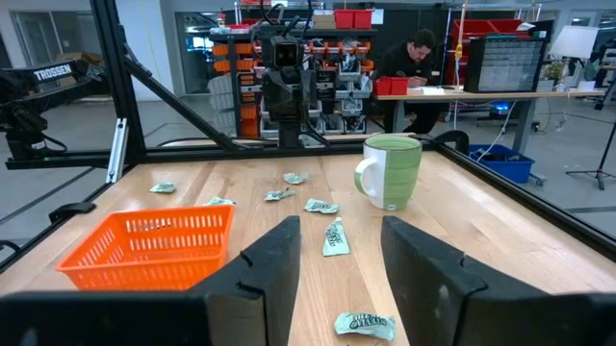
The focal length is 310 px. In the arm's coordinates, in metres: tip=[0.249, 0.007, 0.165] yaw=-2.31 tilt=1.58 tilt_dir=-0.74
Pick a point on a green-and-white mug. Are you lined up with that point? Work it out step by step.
Green-and-white mug: at (388, 168)
Going straight down, the gripper lands: below the picture
Offset right in the picture: about 0.101 m
Offset up in the picture: about 0.334 m
Picture right, in the arm's axes = (cos(yaw), sin(yaw)) = (cos(-2.31), sin(-2.31)) = (-0.674, -0.739)
Picture up, in the arm's axes = (-sin(yaw), cos(yaw)) = (0.739, -0.674)
Move = offset right * picture right + offset up * picture up = 0.101 * (-0.674, -0.739) + 0.334 * (0.739, -0.674) = (0.179, -0.300) m
New position = tip + move = (0.249, 0.007) + (0.179, -0.300) = (0.428, -0.293) m
Length of the move = sqrt(0.179^2 + (-0.300)^2) = 0.349 m
Lined up (within 0.02 m)? 0.349 >= 0.02, so no
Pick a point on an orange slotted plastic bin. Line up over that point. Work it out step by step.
Orange slotted plastic bin: at (152, 250)
Going straight down, the gripper lands: below the picture
Offset right in the picture: about -0.214 m
Offset up in the picture: about 0.239 m
Picture right, in the arm's axes = (cos(yaw), sin(yaw)) = (cos(-2.31), sin(-2.31)) = (-0.674, -0.739)
Picture up, in the arm's axes = (-sin(yaw), cos(yaw)) = (0.739, -0.674)
Move = offset right * picture right + offset up * picture up = -0.214 * (-0.674, -0.739) + 0.239 * (0.739, -0.674) = (0.321, -0.003) m
New position = tip + move = (0.249, 0.007) + (0.321, -0.003) = (0.570, 0.004) m
Length of the move = sqrt(0.321^2 + (-0.003)^2) = 0.321 m
Lined up already (within 0.02 m)? 0.321 >= 0.02, so no
